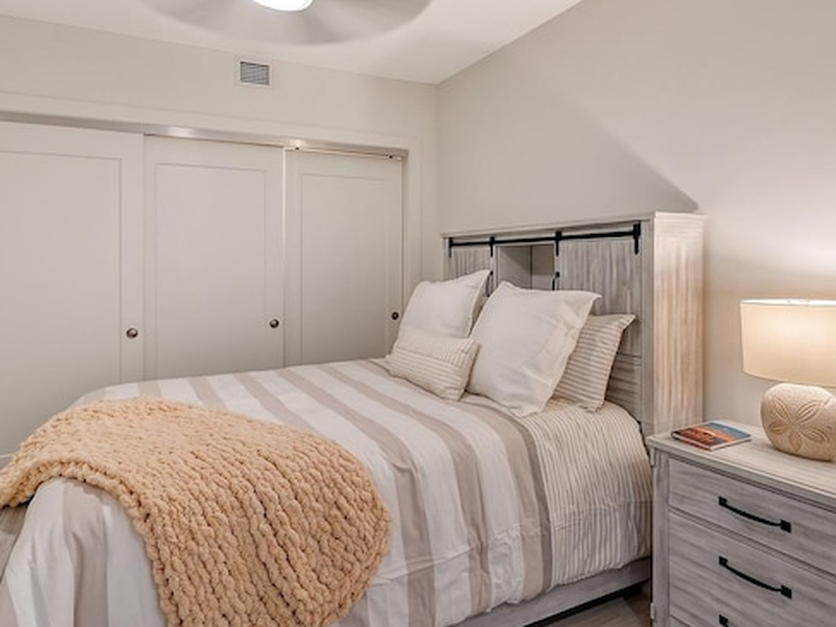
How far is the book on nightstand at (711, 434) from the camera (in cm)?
170.0
